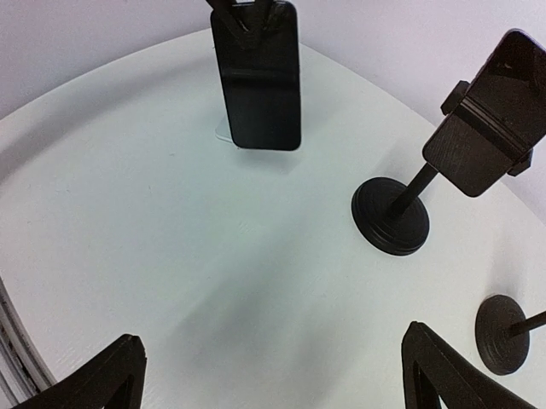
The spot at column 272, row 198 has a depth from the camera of 343 mm.
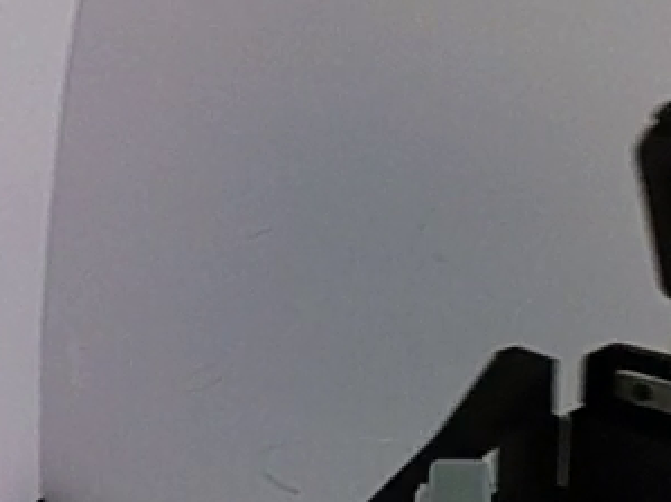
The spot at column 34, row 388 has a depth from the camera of 837 mm.
